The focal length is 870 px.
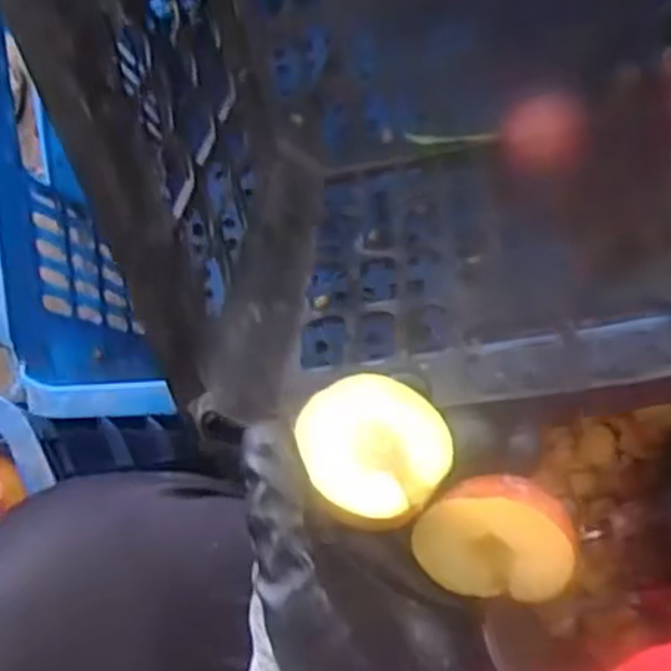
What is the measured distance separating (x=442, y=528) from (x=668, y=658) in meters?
0.218

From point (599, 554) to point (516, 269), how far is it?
282 millimetres

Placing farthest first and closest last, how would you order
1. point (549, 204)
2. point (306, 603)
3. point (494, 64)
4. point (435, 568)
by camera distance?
point (494, 64) > point (549, 204) > point (435, 568) > point (306, 603)

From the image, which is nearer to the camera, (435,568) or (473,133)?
(435,568)

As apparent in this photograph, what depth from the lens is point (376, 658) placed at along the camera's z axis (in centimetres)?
26.4

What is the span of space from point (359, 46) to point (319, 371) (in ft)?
0.818

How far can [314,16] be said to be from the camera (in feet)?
1.802

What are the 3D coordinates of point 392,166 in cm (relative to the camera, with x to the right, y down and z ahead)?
(3.7, -10.5, 56.7)

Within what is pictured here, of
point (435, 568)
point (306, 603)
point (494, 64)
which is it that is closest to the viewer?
point (306, 603)

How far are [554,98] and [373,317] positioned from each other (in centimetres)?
20.6

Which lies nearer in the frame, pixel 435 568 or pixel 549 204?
pixel 435 568

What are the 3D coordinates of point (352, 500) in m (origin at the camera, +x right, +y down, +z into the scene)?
(0.006, 0.052, 0.268)

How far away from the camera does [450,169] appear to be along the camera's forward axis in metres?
0.553

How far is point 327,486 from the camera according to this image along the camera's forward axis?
0.267 meters

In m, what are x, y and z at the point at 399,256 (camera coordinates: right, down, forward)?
(0.036, -0.042, 0.489)

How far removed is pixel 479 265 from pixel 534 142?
0.385ft

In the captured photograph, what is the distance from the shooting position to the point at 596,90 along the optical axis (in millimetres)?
533

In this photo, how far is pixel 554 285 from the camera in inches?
17.04

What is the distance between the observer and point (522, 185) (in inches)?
20.47

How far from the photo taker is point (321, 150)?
22.80 inches

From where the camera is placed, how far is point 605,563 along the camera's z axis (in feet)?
2.045

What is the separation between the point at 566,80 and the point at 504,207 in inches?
3.76
